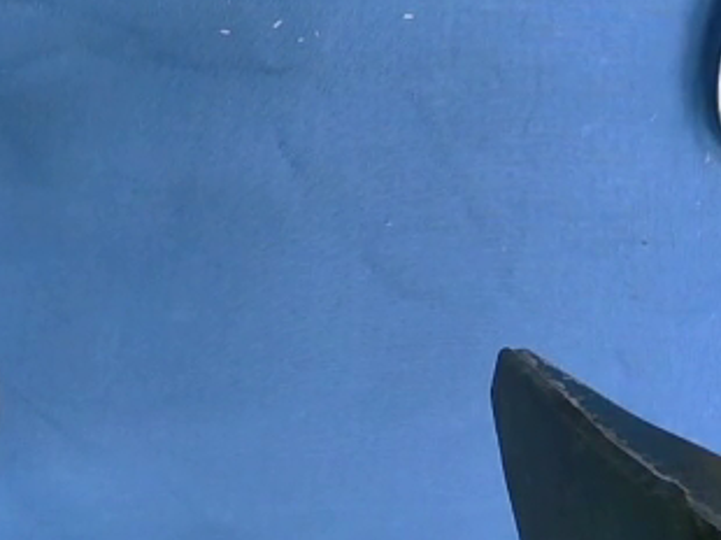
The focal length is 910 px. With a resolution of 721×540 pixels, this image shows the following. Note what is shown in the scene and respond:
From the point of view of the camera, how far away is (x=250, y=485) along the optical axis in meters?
0.248

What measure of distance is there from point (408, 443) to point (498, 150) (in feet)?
0.287

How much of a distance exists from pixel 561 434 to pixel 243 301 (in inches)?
4.71

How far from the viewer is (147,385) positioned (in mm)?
223

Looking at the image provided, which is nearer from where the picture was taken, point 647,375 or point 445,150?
point 445,150

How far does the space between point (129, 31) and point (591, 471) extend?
0.131m

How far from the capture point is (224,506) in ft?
0.813

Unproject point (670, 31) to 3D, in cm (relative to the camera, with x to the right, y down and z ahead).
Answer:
(8.0, -6.1, 23.5)

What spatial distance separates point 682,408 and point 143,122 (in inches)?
7.74

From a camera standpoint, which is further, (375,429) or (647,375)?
(647,375)

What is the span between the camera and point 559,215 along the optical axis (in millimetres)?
247

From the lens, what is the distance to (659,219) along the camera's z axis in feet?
0.856

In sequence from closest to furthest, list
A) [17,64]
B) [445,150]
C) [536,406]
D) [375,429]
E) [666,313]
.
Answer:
1. [536,406]
2. [17,64]
3. [445,150]
4. [375,429]
5. [666,313]

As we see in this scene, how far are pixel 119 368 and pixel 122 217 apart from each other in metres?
0.040

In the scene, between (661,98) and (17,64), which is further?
(661,98)

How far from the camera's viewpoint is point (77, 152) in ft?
0.632

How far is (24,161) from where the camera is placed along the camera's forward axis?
18.9 centimetres

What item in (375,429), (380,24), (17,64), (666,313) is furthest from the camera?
(666,313)

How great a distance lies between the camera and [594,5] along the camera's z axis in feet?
0.733

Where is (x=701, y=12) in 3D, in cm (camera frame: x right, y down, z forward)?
(8.8, -6.6, 23.6)

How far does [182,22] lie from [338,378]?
0.339 ft

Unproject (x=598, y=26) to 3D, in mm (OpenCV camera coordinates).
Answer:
(59, -61, 227)

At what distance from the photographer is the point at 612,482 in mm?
100
